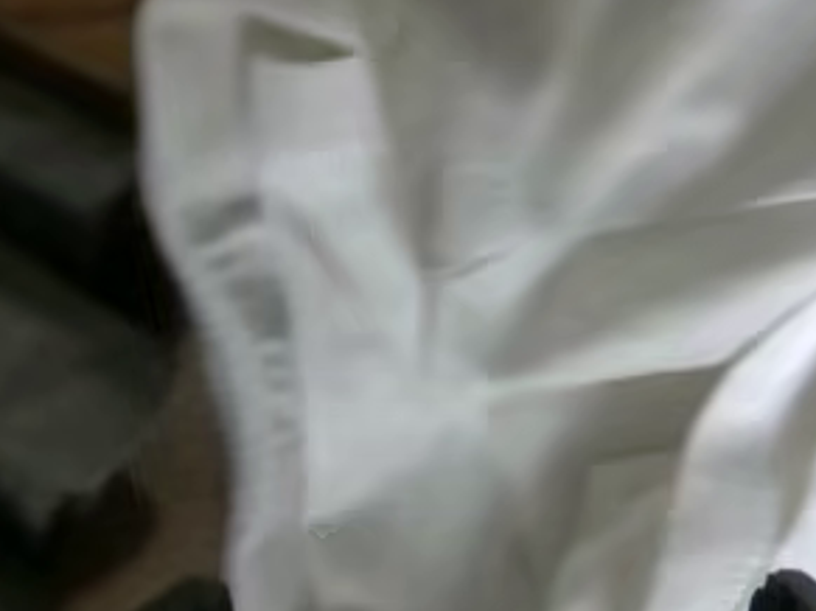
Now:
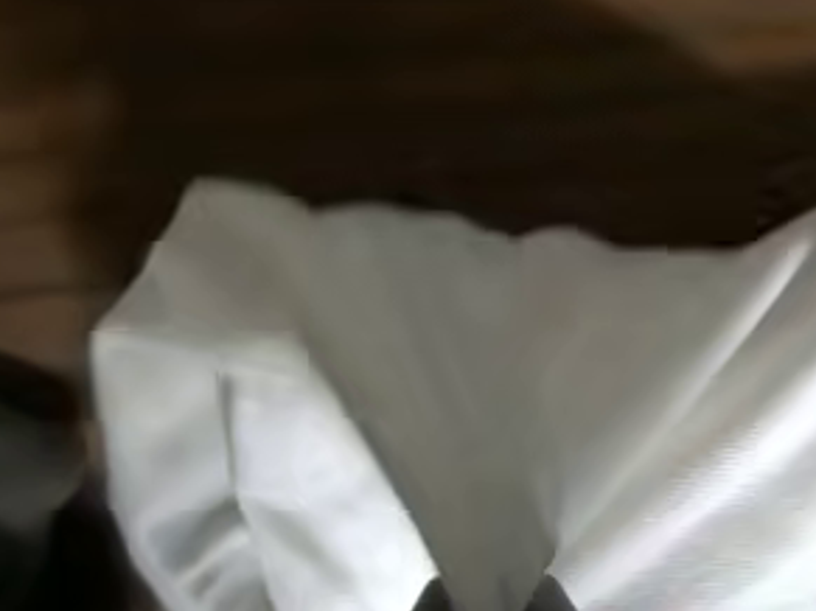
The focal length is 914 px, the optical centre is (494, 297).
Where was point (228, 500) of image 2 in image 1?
[245, 195]
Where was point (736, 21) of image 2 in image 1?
out of view
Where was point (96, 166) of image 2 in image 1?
out of view
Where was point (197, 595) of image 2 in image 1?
[218, 278]
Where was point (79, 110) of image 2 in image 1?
out of view
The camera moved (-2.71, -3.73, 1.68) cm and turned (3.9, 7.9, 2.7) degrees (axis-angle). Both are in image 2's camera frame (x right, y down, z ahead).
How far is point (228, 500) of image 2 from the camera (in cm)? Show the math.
Match in image 1: (245, 195)
Lens distortion: small
Corrected for the turn = (245, 195) rotated by (-3.9, -7.9, -2.7) degrees = (102, 270)
Shift in y = 270 - 500 = -230 px
Pixels from centre = 270 - 297 = -27 px
Depth = (focal length * move down - pixels from centre * move ahead) / shift = (914 * (-3.73) - (-27) * 1.68) / (-230) = (-3409.22 - (-45.36)) / (-230) = -3363.86 / (-230) = 14.6 cm
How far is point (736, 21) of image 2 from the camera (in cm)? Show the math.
Match in image 1: out of view, so can't triangulate
Depth ≈ 15.6 cm
